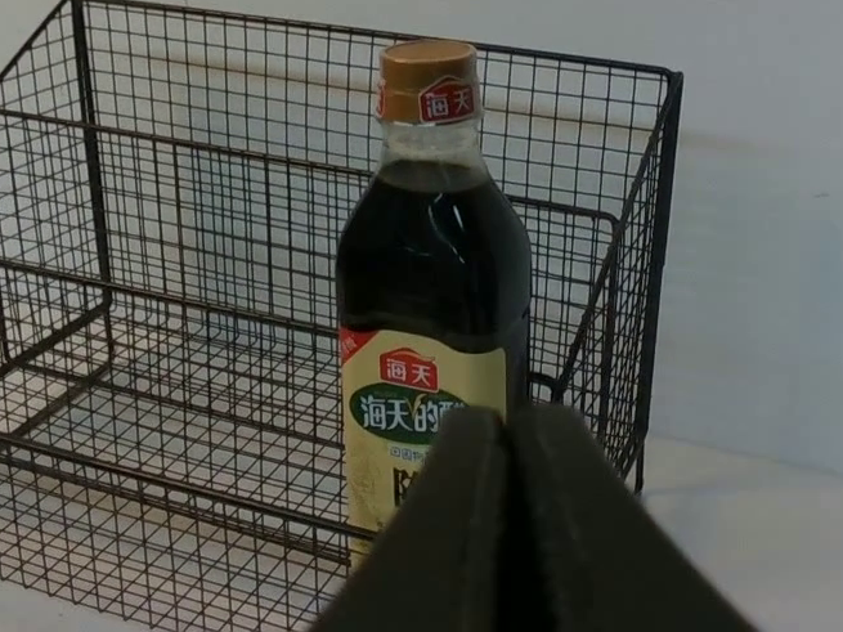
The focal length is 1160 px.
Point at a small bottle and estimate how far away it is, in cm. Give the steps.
Location: (434, 241)
Edge pixels: (336, 285), (529, 285)
Apparent size = 529 - 336 = 193 px
Physical size ~ 6.8 cm
Depth = focal length * physical size / apparent size = 1160 * 6.8 / 193 = 40.9 cm
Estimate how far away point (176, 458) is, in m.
0.67
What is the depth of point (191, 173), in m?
0.74
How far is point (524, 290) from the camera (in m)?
0.41
